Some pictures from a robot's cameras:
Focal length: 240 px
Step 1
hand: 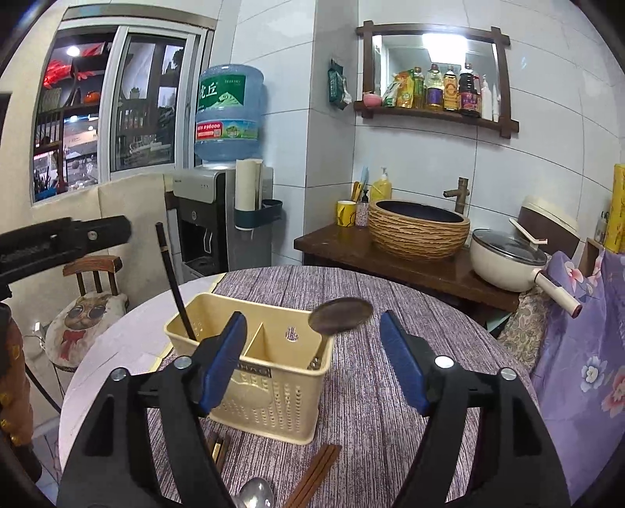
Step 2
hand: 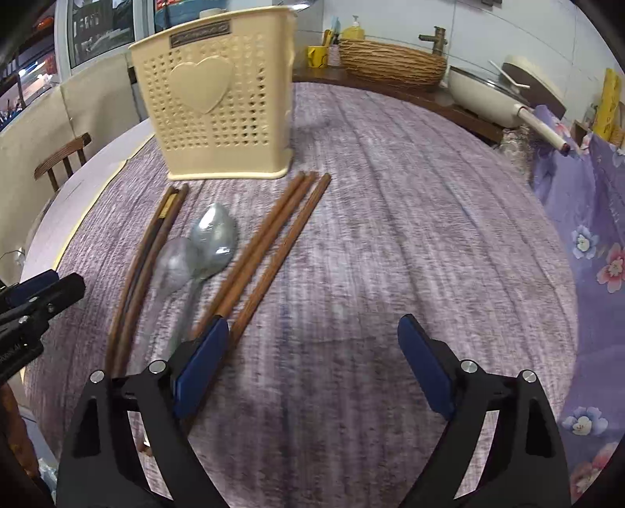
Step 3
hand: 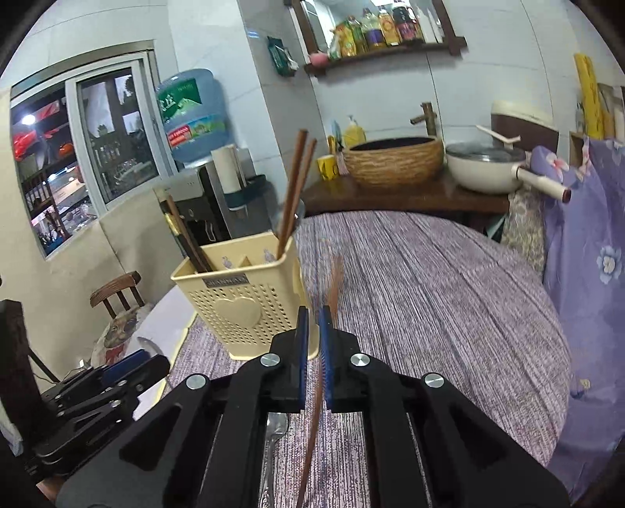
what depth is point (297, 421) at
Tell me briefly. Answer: Roughly 215mm from the viewpoint.
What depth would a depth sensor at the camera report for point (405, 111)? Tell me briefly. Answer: I'd estimate 894mm.
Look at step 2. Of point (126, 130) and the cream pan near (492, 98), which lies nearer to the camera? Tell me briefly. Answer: It's the cream pan near (492, 98).
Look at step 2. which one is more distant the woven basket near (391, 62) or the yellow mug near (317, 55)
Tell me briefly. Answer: The yellow mug, by depth.
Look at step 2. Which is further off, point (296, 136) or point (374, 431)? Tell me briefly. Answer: My answer is point (296, 136).
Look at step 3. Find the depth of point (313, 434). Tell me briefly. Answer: About 192mm.
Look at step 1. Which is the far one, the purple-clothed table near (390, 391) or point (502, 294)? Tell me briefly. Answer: Farther: point (502, 294)
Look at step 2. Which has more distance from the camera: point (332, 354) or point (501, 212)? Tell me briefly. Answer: Point (501, 212).
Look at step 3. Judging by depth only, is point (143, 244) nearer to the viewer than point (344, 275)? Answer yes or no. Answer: no
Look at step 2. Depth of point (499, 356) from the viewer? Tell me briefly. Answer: Roughly 110mm.
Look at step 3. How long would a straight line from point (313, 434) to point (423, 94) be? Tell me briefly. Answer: 1172mm or so.
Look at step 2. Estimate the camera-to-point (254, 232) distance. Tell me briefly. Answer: Close to 170mm.
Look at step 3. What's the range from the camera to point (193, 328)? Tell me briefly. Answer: Depth: 389mm.
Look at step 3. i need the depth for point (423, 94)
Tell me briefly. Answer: I'd say 806mm.
